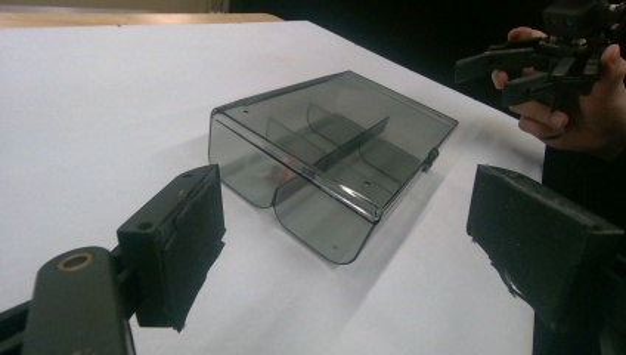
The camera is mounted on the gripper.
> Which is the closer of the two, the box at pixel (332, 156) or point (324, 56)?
the box at pixel (332, 156)
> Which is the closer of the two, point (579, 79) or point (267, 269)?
point (267, 269)
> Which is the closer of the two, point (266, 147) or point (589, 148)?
point (266, 147)
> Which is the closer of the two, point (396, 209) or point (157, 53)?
point (396, 209)
